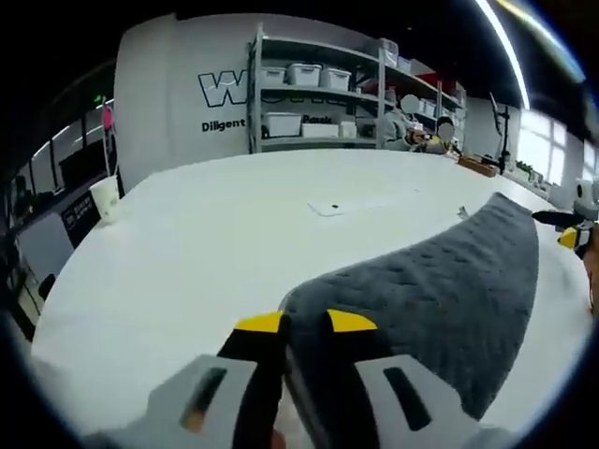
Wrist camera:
Point (x=147, y=152): how much farther than point (x=318, y=330)? Reply in plain English. -> Point (x=147, y=152) is farther by 4.8 ft.
How much distance separates the camera from point (x=222, y=98)? Reply in plain English. -> The depth is 5.9 ft.
what's the real distance point (x=147, y=152) to point (x=318, y=330)
Reply in plain English. -> 7.9 ft
Verify: point (x=209, y=117) has smaller depth from the camera than point (x=436, y=258). -> no
Measure the straight-line distance from point (x=222, y=98) to point (x=436, y=258). Reply in plain English. -> ~8.1 ft
I need to know if point (x=287, y=136) is closer than 20 ft to the camera. -> yes
Please estimate how far point (x=209, y=117) lies from point (x=227, y=78). Reply in plain English. -> It comes to 1.7 ft.
